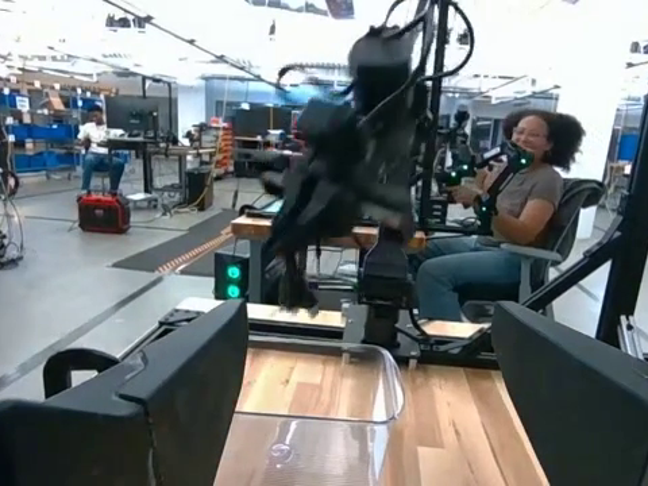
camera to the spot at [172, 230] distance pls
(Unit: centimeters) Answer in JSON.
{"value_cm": 491.5}
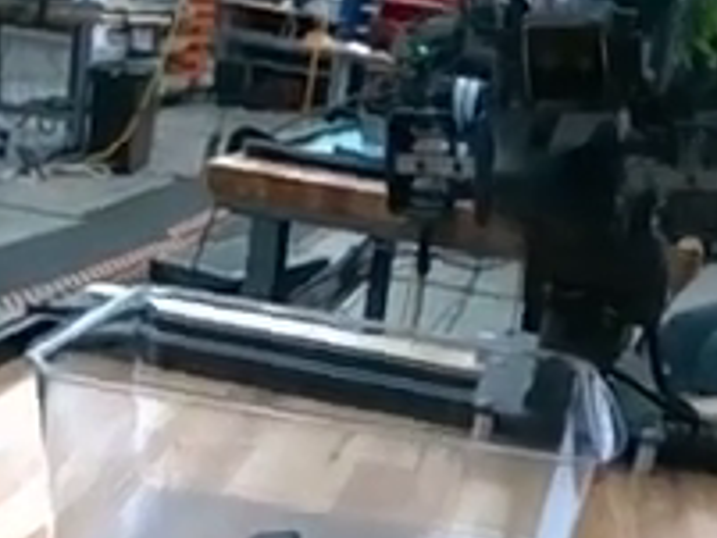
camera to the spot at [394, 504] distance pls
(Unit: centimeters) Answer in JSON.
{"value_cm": 47.4}
